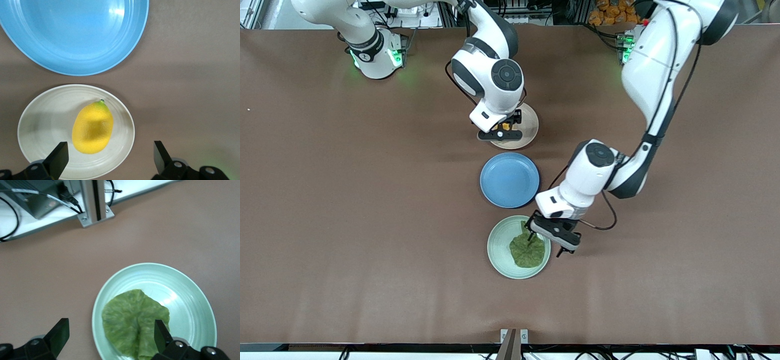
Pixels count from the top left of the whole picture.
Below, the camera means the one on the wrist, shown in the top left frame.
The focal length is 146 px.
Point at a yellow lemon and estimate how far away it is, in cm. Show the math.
Position in the image: (92, 127)
Opposite edges: (86, 153), (99, 100)
Span in the image = √((99 - 86)² + (153 - 100)²) = 55 px
Physical span ≈ 8.1 cm
Distance from the camera = focal length × physical span / span in the image = 146 × 8.1 / 55 = 21.5 cm
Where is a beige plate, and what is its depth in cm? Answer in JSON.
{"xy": [48, 116], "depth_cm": 24.7}
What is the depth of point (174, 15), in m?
0.227
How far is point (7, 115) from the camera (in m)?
0.244
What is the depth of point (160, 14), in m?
0.223
